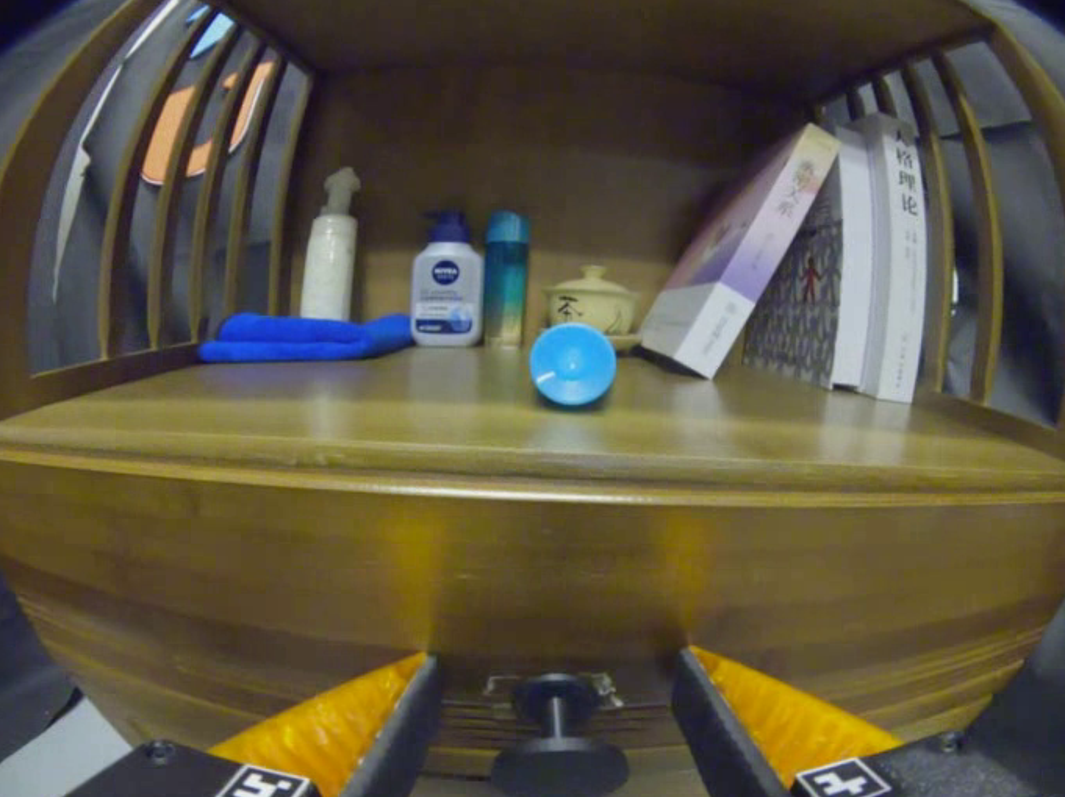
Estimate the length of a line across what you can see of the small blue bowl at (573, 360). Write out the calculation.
Actual size ≈ 3.0 cm
Edge pixels: (530, 364), (616, 364)
Size in pixels = 616 - 530 = 86 px
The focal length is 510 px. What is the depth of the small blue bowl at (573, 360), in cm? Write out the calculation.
Distance = focal length × actual size / size in pixels = 510 × 3.0 / 86 = 17.8 cm
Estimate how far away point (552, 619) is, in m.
0.130
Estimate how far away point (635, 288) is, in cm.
44.0
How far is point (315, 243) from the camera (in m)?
0.368
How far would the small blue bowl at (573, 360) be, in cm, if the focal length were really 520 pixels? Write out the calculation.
Distance = focal length × actual size / size in pixels = 520 × 3.0 / 86 = 18.1 cm
